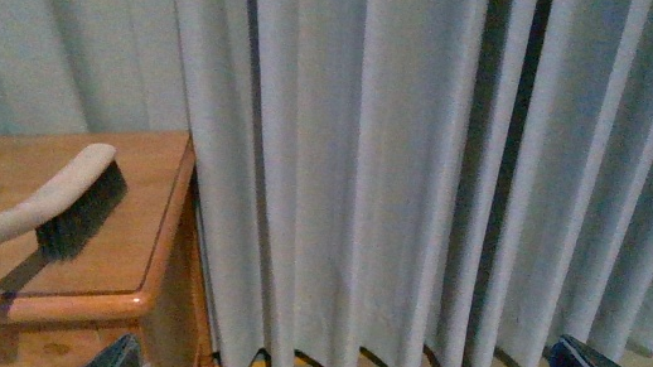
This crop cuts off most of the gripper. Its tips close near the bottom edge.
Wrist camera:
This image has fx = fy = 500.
The brush at (24, 216) lies ahead of the gripper tips, along the gripper axis, by 27 cm.
Compared with the fingertips, the brush at (24, 216) sits off to the side by 22 cm to the left.
